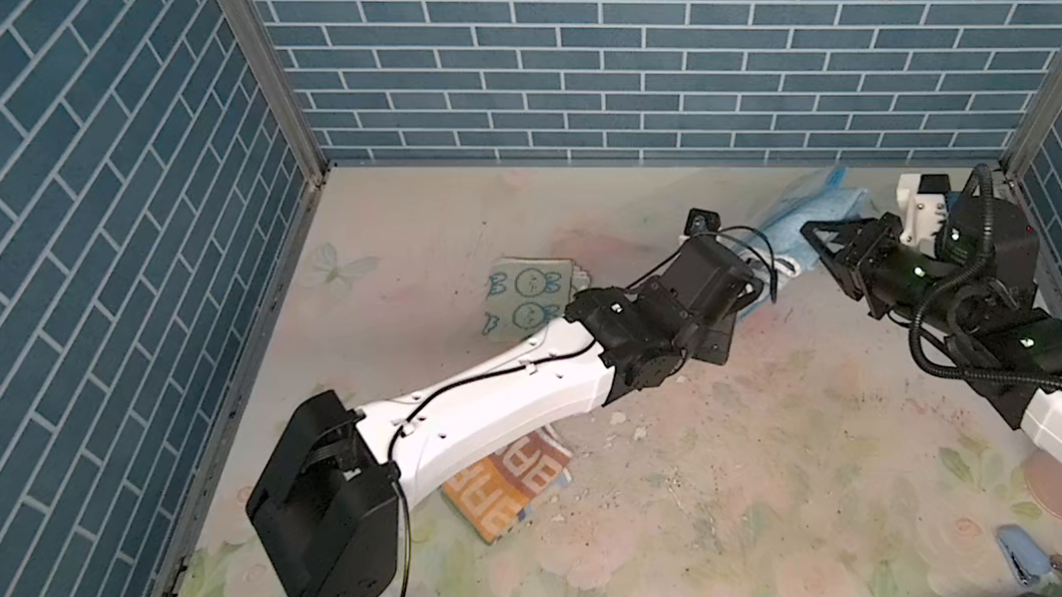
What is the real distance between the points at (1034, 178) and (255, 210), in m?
1.244
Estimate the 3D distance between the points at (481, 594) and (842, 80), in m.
0.866
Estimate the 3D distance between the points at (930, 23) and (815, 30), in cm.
16.7
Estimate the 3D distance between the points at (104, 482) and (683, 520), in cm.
62.5
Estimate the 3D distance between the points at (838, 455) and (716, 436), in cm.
15.4
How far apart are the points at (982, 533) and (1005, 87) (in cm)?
67.6
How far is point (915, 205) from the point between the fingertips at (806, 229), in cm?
10.9
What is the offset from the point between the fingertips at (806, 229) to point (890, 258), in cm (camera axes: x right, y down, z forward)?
5.5, 2.7, -9.5
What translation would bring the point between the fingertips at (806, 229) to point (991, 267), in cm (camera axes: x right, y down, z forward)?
9.7, 2.9, -19.9
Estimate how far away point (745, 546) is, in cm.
84.8
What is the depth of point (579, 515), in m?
0.870
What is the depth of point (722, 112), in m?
1.189
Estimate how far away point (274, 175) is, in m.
1.163
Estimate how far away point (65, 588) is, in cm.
72.8
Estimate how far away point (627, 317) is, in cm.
58.1
